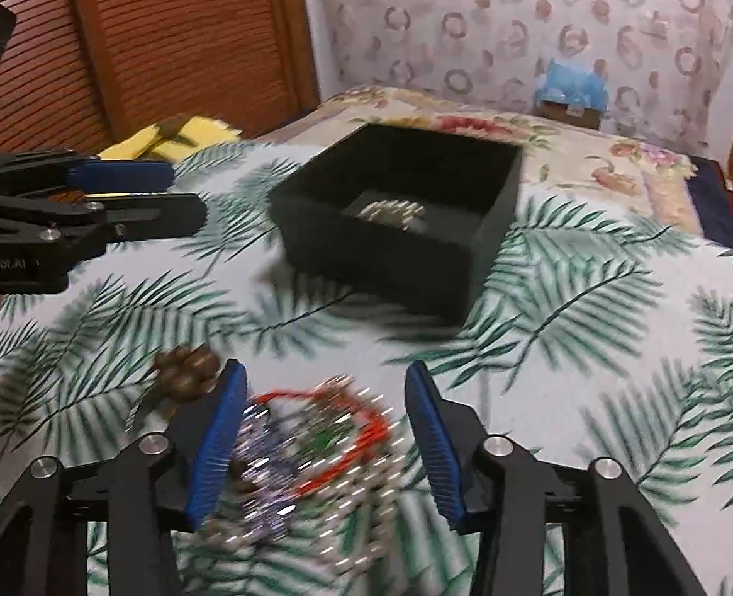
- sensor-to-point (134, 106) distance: 75.5 cm
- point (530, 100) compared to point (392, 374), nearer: point (392, 374)
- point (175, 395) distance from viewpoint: 17.0 cm
